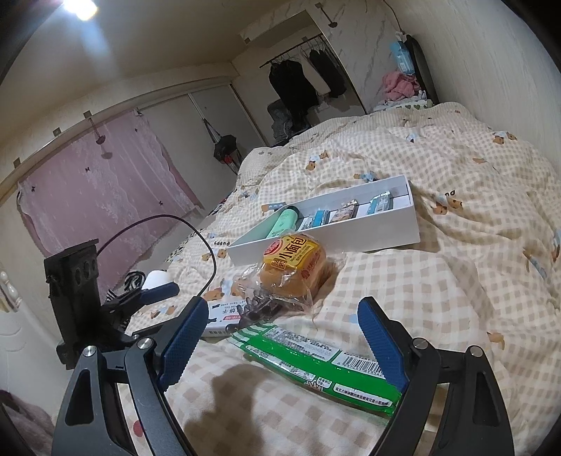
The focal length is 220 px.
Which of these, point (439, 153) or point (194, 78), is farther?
point (194, 78)

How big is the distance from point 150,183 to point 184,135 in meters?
0.684

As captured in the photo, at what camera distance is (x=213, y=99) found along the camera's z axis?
2.200 meters

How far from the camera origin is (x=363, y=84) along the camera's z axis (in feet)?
5.191

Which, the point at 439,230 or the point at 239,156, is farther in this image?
the point at 239,156

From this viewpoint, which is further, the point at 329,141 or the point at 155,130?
the point at 155,130

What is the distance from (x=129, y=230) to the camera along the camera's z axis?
4.572 ft

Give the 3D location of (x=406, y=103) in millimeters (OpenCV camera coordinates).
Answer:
(713, -789, 915)

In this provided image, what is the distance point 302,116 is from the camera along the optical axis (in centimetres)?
230.7

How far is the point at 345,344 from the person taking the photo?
0.133 m

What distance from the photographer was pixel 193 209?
1.902 metres

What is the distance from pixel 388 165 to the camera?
0.391 metres

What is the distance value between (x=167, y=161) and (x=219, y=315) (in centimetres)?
196.8

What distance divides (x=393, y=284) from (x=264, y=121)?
3.145m

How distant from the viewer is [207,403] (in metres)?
0.083

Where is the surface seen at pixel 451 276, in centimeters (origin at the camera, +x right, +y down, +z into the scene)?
(11.9, 2.5, 11.7)

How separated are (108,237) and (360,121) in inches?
72.01
